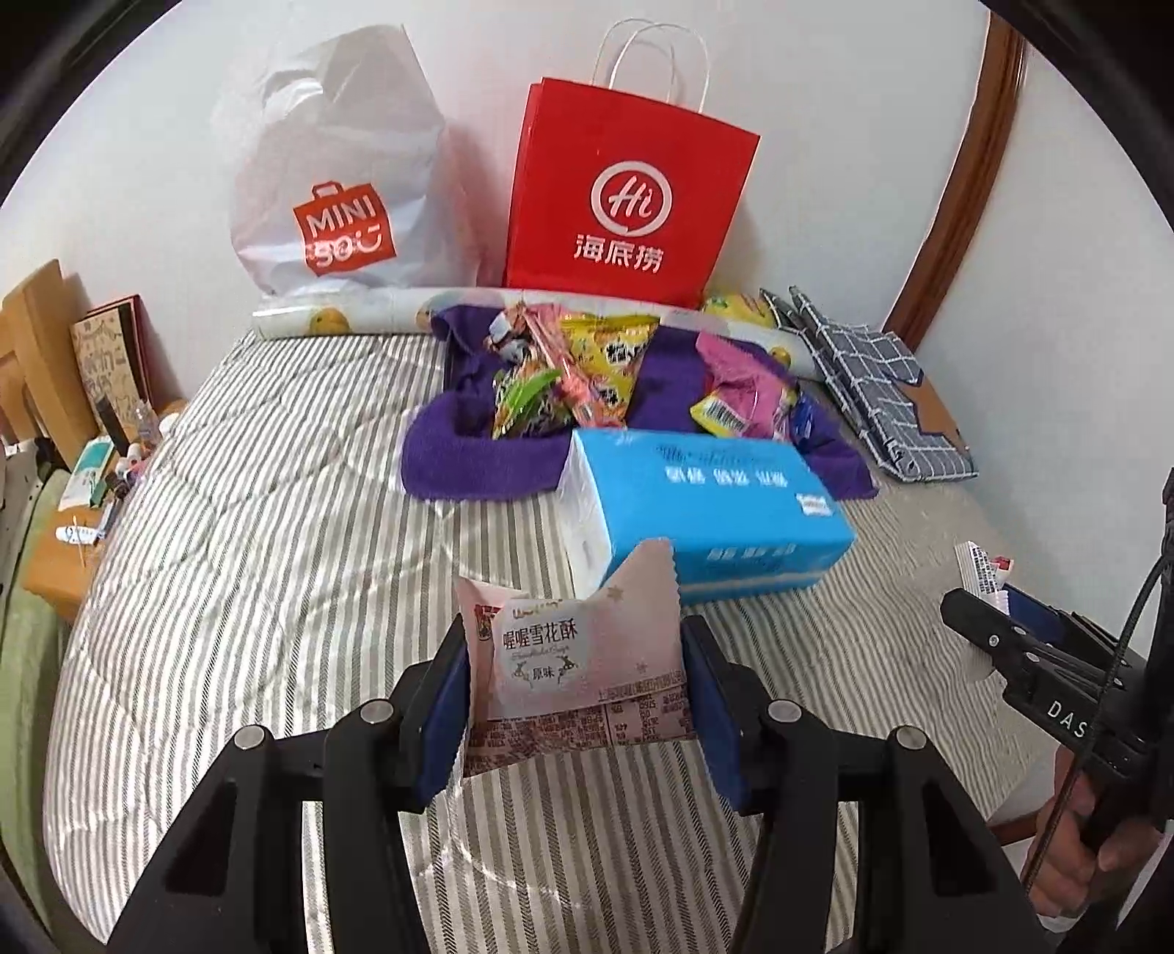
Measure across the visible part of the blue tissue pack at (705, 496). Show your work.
Physical size: about 9.3 cm
Opposite edges: (700, 602), (709, 436)
Size in the image = sqrt((709 - 700)^2 + (602 - 436)^2) = 166 px
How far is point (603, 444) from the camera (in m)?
0.230
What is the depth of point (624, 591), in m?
0.105
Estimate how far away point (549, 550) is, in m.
0.251
